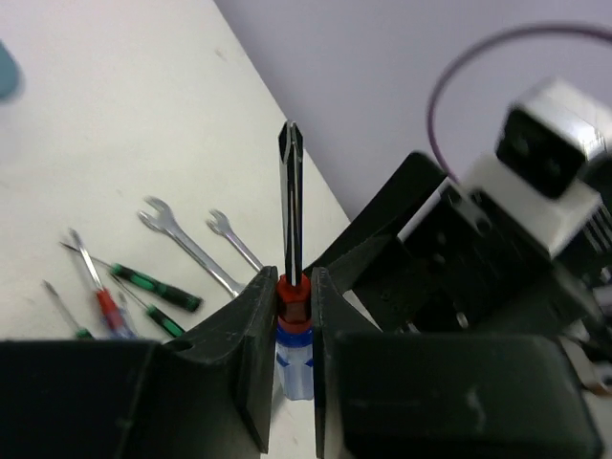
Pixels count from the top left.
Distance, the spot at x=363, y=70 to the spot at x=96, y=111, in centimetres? 52.9 cm.
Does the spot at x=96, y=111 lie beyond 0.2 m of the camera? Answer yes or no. Yes.
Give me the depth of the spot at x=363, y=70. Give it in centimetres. 75.6 cm.
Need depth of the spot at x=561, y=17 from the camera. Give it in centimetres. 60.0 cm.
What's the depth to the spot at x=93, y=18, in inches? 18.3 in.
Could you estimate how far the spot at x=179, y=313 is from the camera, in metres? 0.393 m.
